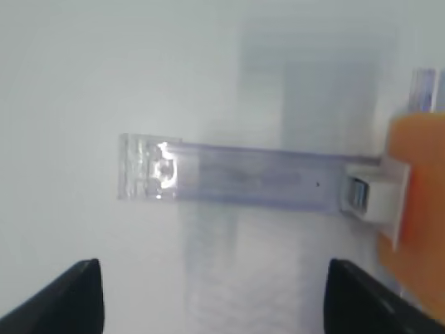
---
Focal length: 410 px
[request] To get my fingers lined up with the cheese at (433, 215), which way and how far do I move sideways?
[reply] 3.6 inches to the right
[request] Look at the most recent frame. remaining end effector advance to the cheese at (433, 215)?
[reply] About 2.0 inches
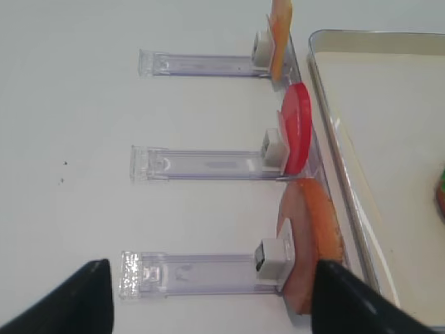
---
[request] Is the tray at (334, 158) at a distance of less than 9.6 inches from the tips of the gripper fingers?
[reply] Nope
